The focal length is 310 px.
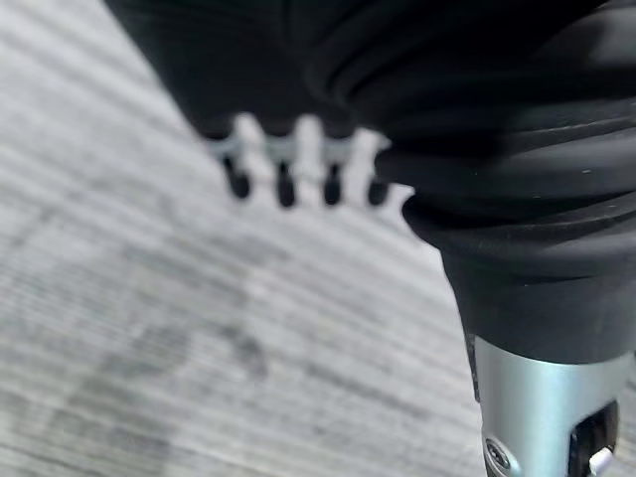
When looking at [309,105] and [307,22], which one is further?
[309,105]

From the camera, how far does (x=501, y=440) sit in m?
0.098

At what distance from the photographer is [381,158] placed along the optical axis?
3.14 inches

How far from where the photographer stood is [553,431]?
0.087m

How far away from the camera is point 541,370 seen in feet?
0.263

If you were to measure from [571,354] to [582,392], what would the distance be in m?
0.013

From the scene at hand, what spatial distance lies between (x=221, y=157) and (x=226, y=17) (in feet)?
0.229

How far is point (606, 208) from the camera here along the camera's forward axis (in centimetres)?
6.1

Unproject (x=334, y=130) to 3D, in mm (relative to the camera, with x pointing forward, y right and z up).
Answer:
(112, 3, 45)

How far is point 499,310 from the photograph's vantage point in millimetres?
79

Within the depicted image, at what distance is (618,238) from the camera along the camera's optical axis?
62 millimetres

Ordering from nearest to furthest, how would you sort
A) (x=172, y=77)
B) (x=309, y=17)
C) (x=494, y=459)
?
(x=309, y=17), (x=172, y=77), (x=494, y=459)

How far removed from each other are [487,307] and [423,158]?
0.042m

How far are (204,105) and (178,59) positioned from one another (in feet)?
0.051

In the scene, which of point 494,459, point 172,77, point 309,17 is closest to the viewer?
point 309,17

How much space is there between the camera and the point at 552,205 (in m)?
0.062

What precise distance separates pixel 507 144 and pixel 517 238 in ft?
0.063

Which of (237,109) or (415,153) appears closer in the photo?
(415,153)

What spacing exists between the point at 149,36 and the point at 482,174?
8.0 centimetres

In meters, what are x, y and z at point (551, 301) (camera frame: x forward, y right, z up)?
(0.071, 0.051, -0.010)

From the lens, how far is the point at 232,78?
8.2 centimetres

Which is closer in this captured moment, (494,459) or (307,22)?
(307,22)

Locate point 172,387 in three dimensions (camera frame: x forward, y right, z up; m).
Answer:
(0.227, -0.111, -0.095)
